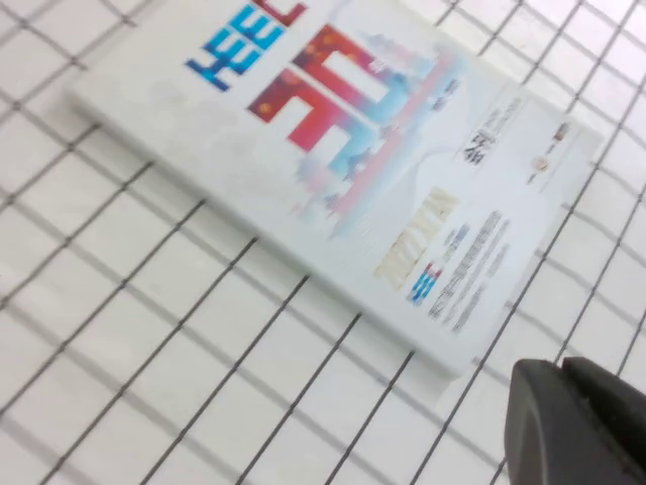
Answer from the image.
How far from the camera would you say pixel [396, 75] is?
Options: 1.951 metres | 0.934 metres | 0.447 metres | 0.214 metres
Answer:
0.447 metres
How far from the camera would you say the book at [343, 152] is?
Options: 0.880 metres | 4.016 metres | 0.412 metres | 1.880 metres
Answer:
0.412 metres
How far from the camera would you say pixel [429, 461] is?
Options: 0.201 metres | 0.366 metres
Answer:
0.366 metres
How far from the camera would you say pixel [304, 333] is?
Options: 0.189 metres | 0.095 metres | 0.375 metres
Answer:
0.375 metres
